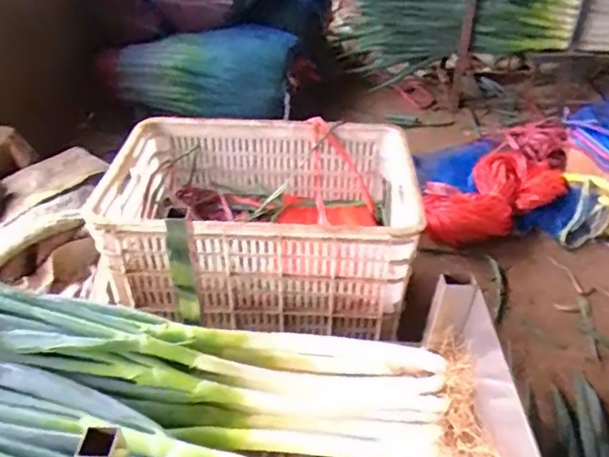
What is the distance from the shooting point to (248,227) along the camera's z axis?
78.5 centimetres

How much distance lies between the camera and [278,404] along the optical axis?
63.5 centimetres

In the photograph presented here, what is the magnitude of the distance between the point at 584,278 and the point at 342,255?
60.1 cm

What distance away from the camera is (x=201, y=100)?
152.2 cm

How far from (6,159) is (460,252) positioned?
1023 millimetres

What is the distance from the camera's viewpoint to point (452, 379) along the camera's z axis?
2.164 ft

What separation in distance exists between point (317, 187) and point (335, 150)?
9.6 cm

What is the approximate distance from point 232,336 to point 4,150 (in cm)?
81.4

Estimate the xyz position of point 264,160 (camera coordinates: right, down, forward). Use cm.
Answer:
(-8.0, -13.5, 106.8)

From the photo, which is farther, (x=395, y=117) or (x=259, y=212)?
(x=395, y=117)

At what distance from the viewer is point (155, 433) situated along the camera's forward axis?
0.57m

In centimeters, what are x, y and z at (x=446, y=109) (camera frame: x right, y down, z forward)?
(44.8, -37.5, 169.0)

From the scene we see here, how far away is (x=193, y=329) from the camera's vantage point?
0.67 metres

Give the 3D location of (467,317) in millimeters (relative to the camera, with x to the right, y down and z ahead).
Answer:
(199, 108, 653)

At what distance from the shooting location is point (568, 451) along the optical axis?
2.650 ft

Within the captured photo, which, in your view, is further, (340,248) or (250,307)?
(250,307)

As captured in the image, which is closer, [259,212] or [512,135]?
[259,212]

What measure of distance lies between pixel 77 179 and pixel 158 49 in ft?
1.61

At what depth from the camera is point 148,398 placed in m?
0.60

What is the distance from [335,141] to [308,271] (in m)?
0.30

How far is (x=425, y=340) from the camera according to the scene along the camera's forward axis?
2.282ft

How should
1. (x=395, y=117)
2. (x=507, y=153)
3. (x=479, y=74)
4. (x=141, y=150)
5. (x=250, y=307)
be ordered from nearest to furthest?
(x=250, y=307)
(x=141, y=150)
(x=507, y=153)
(x=395, y=117)
(x=479, y=74)

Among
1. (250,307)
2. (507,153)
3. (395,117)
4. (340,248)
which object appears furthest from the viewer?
(395,117)
